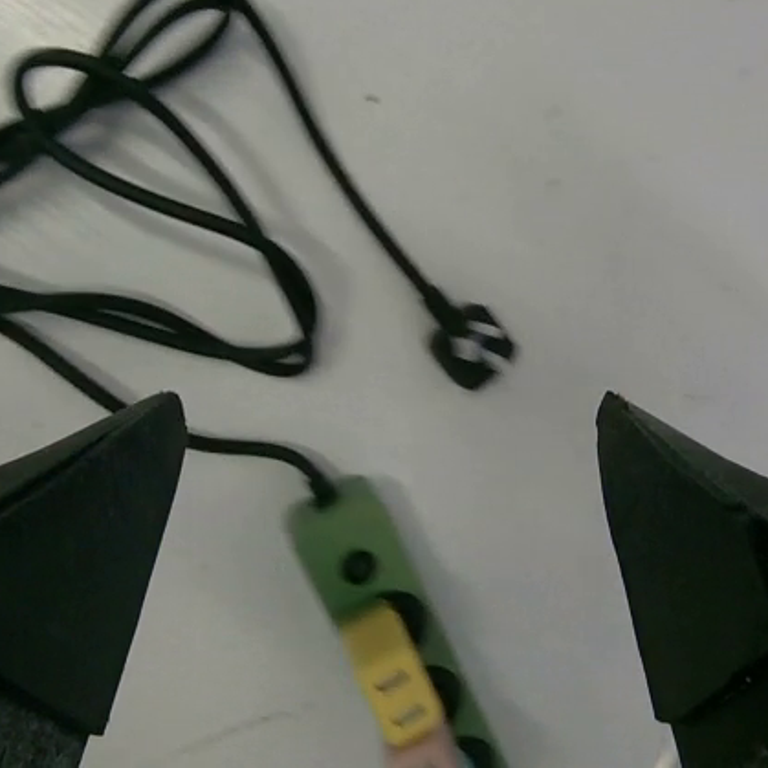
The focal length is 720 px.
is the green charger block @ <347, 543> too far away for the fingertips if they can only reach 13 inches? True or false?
false
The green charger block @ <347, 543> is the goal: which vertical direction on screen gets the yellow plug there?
up
